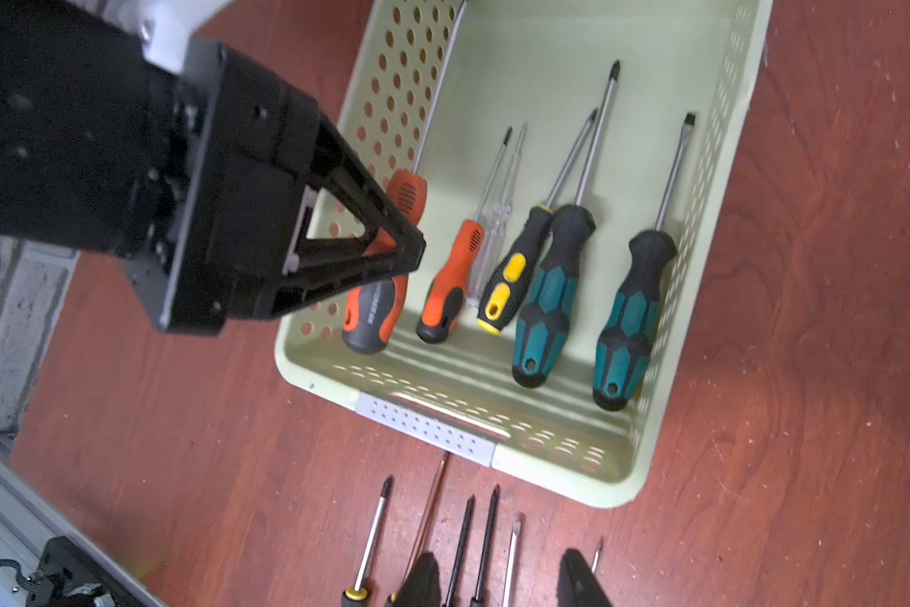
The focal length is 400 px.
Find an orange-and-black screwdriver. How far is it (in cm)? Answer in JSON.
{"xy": [447, 286], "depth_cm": 27.0}
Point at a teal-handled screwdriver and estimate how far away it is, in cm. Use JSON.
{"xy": [625, 341], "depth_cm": 22.2}
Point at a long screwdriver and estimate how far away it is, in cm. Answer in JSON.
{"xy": [546, 311], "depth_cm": 23.8}
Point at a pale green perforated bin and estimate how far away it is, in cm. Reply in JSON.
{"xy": [534, 52], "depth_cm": 29.4}
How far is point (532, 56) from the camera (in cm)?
29.4
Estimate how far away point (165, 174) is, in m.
0.103
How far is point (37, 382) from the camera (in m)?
0.438
